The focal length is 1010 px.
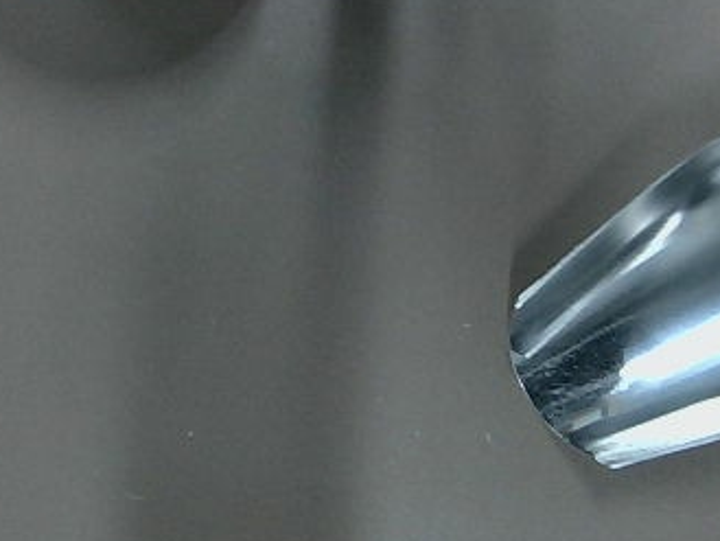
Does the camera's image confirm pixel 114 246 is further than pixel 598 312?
Yes

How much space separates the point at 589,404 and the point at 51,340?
210mm

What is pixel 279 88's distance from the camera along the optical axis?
1.318 ft

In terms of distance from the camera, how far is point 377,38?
40.0cm

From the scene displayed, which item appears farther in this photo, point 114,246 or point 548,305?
point 114,246

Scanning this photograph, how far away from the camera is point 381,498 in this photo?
39.3 cm

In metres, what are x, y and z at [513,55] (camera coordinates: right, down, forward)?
(0.061, -0.085, 0.396)

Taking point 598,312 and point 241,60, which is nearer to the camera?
point 598,312

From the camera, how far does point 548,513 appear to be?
0.39 meters

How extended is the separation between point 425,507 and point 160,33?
21.4 cm

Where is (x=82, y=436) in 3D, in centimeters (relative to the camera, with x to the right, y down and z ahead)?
(-10.9, 6.5, 40.1)

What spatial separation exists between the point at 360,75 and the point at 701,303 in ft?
0.51

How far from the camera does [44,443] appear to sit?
40.2cm

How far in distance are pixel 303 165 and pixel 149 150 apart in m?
0.06

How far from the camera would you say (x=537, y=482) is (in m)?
0.39

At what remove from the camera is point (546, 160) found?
0.39m

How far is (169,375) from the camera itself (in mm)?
400

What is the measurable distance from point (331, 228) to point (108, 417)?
0.12 metres

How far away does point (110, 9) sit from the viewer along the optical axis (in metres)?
0.41

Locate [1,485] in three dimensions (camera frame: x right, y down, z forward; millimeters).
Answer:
(-141, 84, 402)

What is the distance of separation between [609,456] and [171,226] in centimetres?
18.9
